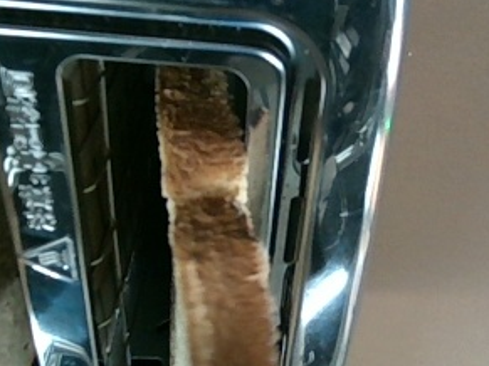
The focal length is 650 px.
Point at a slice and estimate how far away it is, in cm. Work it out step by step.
Location: (217, 264)
Endpoints: (176, 289), (269, 280)
Size in pixels = √((269 - 176)² + (289 - 280)²) = 93 px
Real size ≈ 1.7 cm
Distance from the camera = focal length × real size / size in pixels = 650 × 1.7 / 93 = 11.9 cm
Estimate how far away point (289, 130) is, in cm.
13.4
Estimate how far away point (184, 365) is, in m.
0.186
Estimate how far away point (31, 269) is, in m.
0.155
